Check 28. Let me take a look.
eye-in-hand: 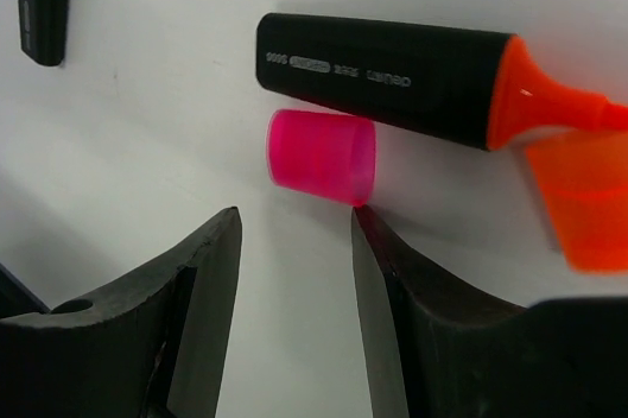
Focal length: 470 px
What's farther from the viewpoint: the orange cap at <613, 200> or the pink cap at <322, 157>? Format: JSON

{"value": "pink cap"}

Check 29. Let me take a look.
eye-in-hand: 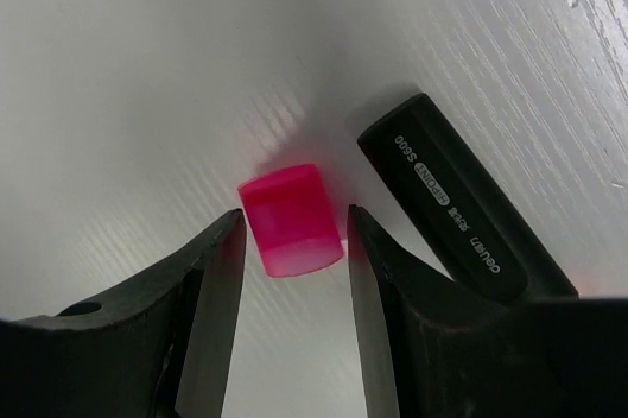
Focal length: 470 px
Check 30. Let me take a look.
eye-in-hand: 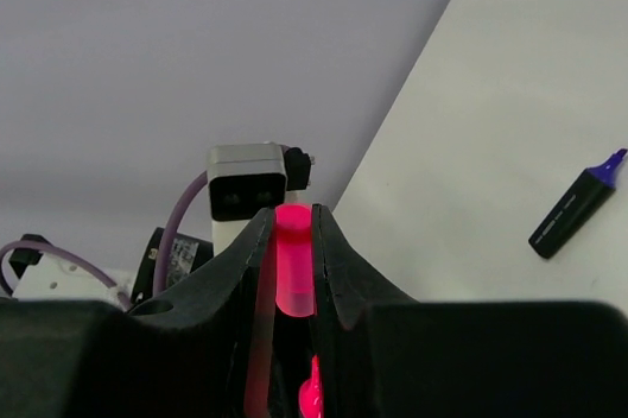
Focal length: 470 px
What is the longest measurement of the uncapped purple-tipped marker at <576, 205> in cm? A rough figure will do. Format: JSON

{"value_cm": 10}

